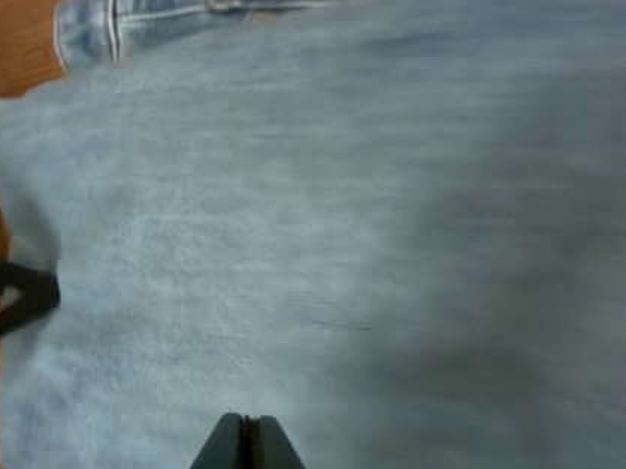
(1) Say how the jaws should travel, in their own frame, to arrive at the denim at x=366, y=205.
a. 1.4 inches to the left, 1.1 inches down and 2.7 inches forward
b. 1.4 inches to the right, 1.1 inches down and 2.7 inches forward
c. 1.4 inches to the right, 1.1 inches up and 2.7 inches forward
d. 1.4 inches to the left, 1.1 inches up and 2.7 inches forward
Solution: c
